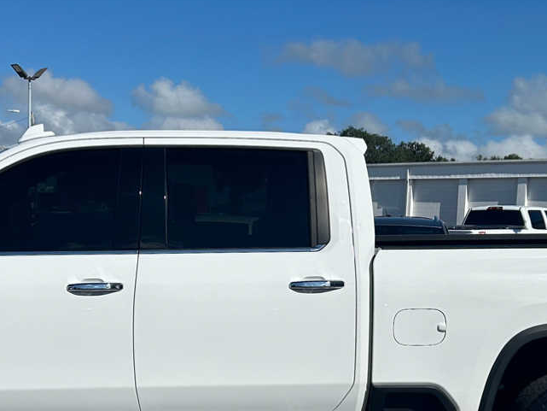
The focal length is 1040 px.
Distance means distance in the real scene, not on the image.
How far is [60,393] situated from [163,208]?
1.05m

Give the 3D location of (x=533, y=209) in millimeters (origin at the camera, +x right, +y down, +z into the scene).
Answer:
(7855, 179, 32325)

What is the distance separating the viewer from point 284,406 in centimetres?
514

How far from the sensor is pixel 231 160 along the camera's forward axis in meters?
5.34

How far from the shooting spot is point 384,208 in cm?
5549

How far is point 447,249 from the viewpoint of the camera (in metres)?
5.30

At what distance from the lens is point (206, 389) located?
16.5 ft

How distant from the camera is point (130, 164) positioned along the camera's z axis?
5.26m

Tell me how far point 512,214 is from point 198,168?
25.9 metres

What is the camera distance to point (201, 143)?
535cm

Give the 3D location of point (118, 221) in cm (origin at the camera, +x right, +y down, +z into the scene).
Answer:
(-77, 8, 514)

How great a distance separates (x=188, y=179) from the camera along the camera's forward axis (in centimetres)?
525

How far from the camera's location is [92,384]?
4.95m

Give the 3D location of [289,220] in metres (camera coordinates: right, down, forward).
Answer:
(0.08, 0.08, 5.26)
